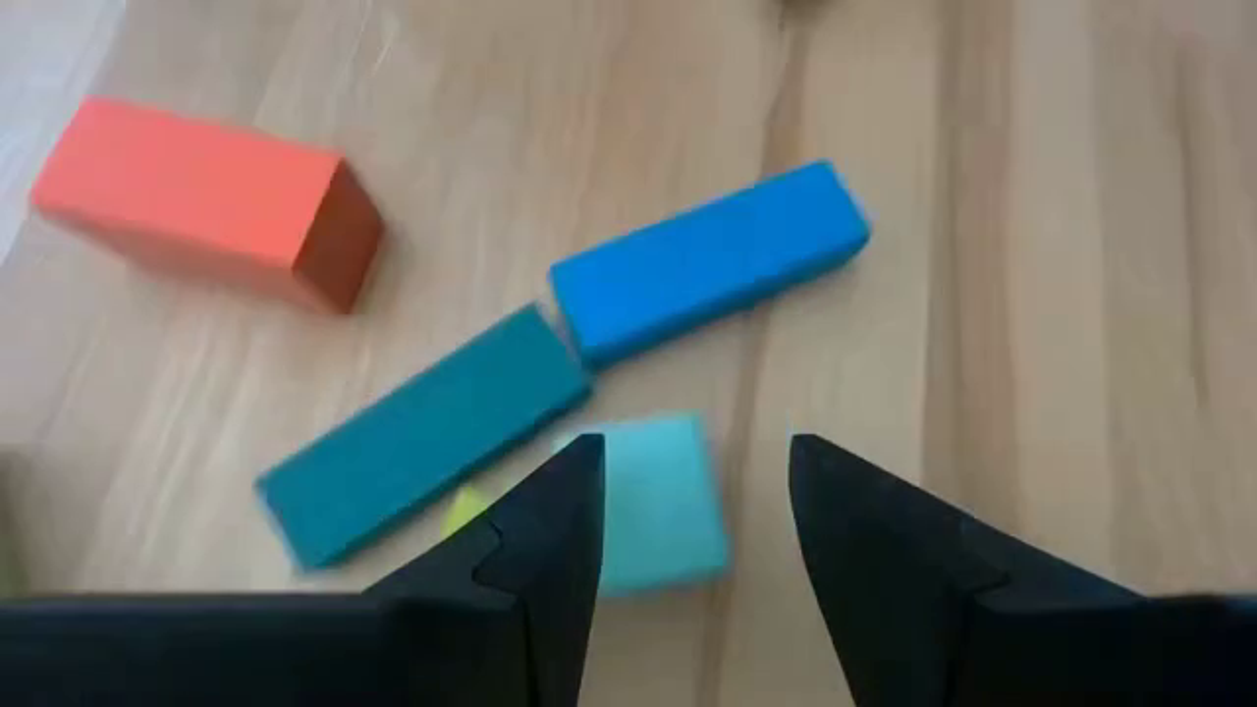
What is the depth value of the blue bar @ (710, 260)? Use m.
0.15 meters
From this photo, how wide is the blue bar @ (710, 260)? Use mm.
27 millimeters
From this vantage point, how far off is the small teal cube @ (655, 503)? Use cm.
12 centimeters
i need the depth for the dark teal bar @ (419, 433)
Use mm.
138 millimeters
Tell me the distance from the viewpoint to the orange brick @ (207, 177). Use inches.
5 inches
